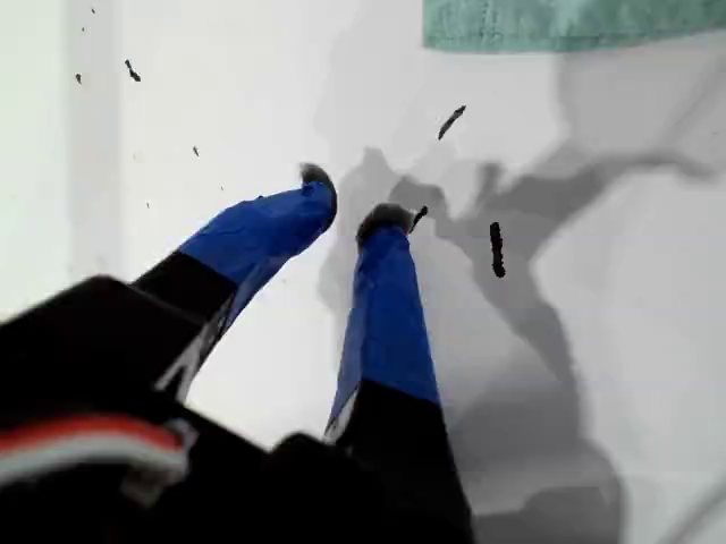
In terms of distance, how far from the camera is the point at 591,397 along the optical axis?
0.172 metres

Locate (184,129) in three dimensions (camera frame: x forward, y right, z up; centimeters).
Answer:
(21.5, -6.7, 5.5)

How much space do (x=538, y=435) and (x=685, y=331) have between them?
5.6 centimetres

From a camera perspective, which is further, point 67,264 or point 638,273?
point 67,264

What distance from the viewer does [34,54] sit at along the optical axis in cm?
24.1

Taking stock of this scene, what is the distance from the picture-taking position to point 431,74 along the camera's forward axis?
16.9 centimetres

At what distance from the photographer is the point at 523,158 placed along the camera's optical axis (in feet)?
0.537

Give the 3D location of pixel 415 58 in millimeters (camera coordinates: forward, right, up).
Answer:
(170, 17, 65)

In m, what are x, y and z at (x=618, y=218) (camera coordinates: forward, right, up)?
(0.157, 0.072, 0.015)

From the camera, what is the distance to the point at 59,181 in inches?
10.03

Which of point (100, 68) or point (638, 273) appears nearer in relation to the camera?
point (638, 273)

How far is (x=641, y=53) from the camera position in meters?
0.145

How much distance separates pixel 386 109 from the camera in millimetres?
178

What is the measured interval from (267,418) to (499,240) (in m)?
0.125

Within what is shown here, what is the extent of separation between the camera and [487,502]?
197 mm

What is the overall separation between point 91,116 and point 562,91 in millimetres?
187

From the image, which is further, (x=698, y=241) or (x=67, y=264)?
(x=67, y=264)

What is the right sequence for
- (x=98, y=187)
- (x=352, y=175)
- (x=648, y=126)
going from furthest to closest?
(x=98, y=187), (x=352, y=175), (x=648, y=126)

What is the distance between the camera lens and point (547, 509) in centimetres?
18.8

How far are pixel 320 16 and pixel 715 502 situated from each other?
0.190 meters

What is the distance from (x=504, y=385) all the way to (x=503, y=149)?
7.7 centimetres

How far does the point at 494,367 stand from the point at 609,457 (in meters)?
0.043

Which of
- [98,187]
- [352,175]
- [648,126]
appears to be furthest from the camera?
[98,187]
